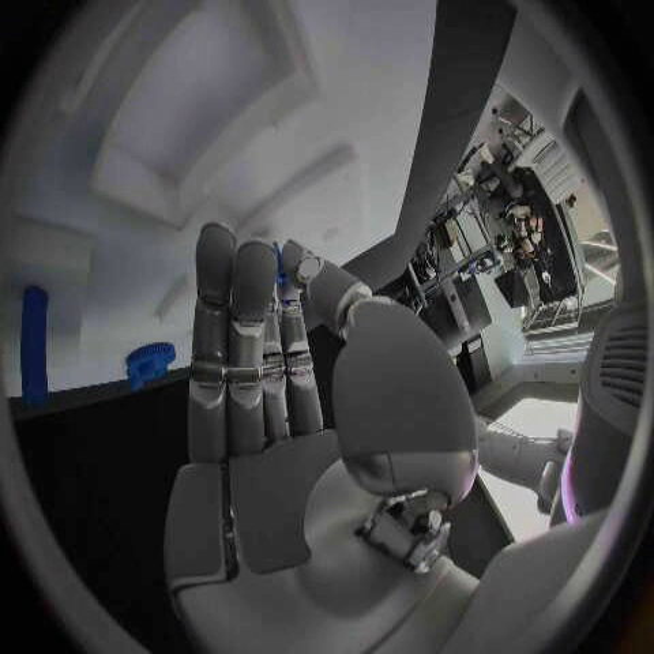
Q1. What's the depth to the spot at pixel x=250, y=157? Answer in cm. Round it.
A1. The spot at pixel x=250, y=157 sits about 6 centimeters away.

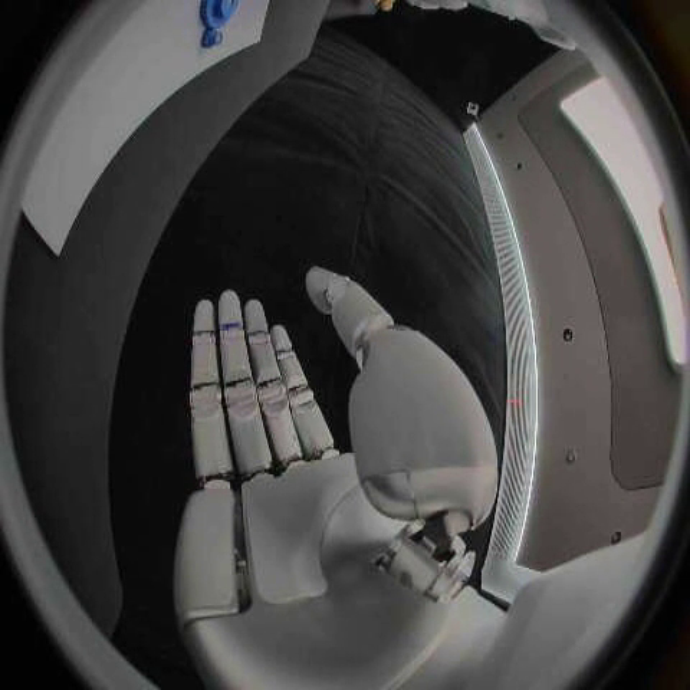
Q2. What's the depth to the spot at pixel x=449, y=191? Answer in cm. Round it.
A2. The spot at pixel x=449, y=191 sits about 116 centimeters away.

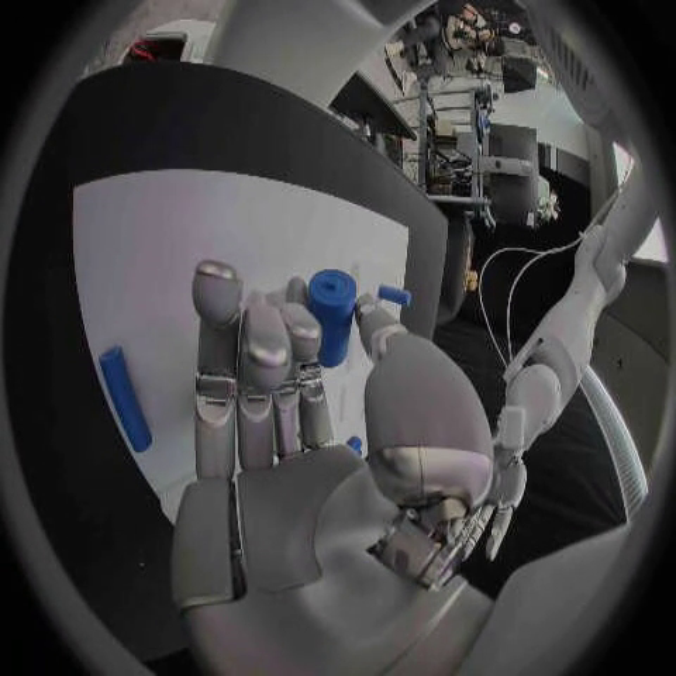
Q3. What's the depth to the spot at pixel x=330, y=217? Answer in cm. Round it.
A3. The spot at pixel x=330, y=217 sits about 16 centimeters away.

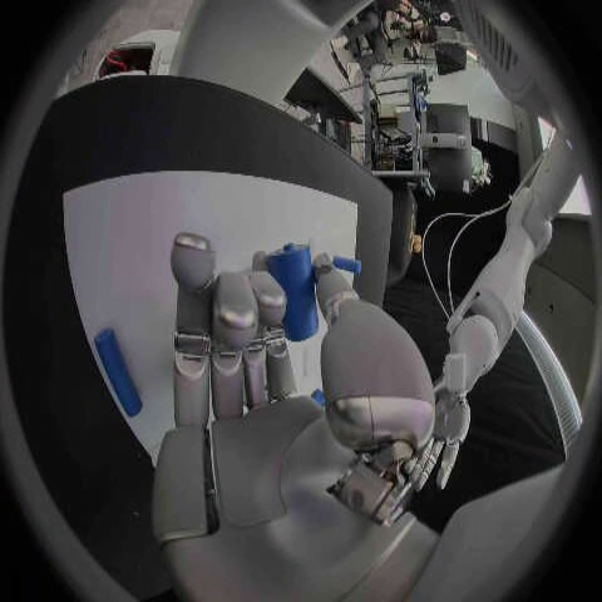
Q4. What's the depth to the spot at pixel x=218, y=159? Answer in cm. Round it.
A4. The spot at pixel x=218, y=159 sits about 10 centimeters away.

